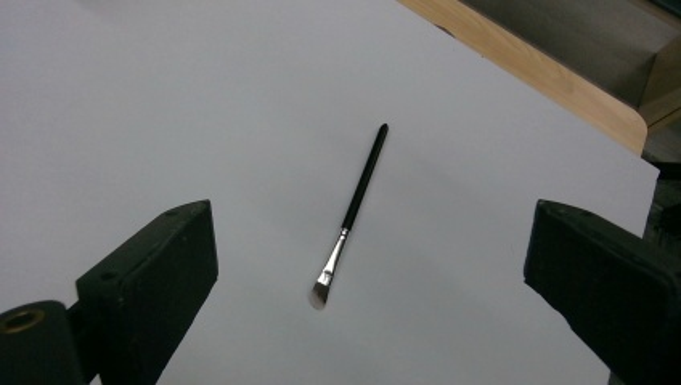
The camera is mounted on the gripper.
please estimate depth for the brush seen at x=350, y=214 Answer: 24.7 centimeters
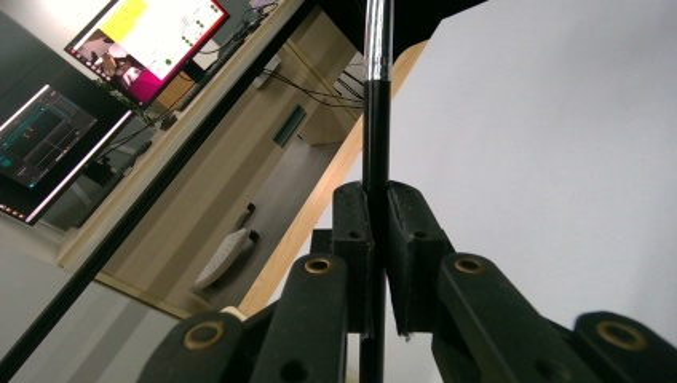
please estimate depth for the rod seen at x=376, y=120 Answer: 9.8 centimeters
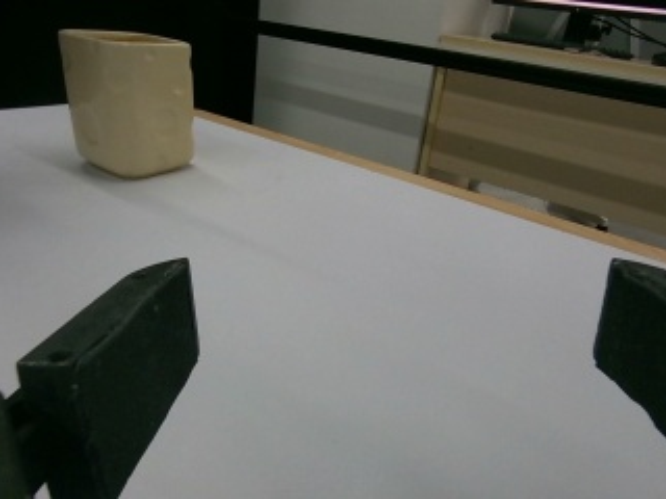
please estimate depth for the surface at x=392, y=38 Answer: 145.1 centimeters
